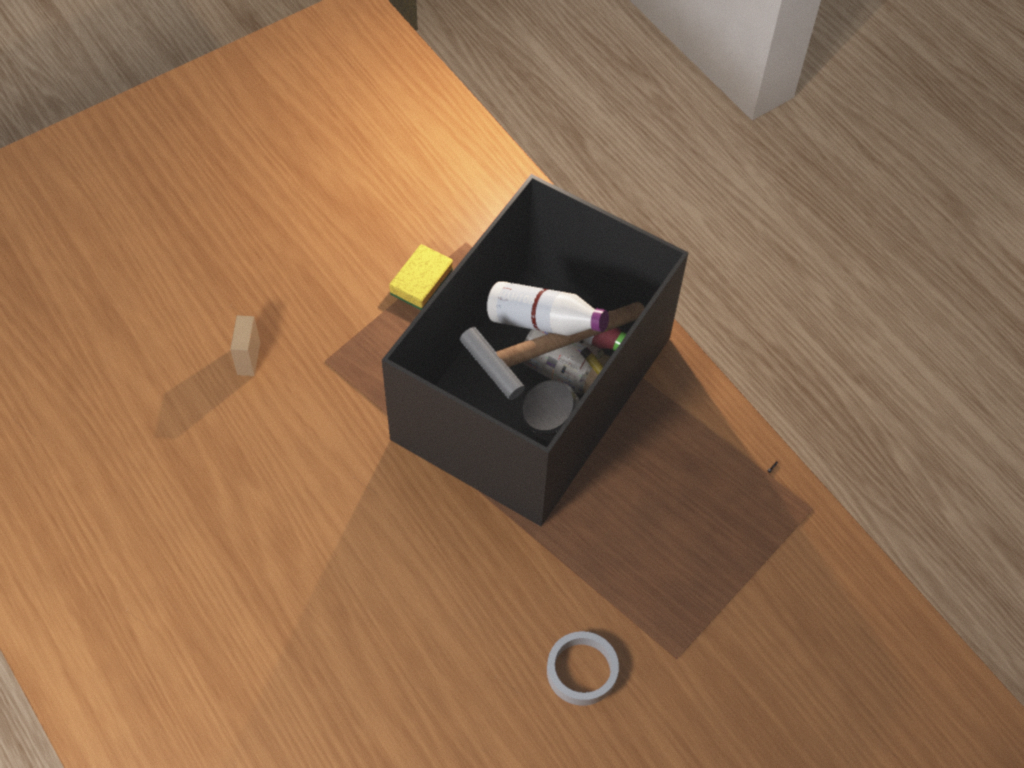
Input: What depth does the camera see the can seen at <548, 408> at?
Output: About 2.05 m.
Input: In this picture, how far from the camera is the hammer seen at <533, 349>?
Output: About 1.93 m.
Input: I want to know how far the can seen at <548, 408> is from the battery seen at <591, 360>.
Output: About 0.09 m.
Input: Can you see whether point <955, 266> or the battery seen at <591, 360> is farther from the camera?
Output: Point <955, 266>.
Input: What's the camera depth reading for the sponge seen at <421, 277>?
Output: About 2.19 m.
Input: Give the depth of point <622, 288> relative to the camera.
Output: About 2.13 m.
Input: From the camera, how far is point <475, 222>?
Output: About 2.28 m.
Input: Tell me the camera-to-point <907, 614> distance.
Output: About 1.95 m.
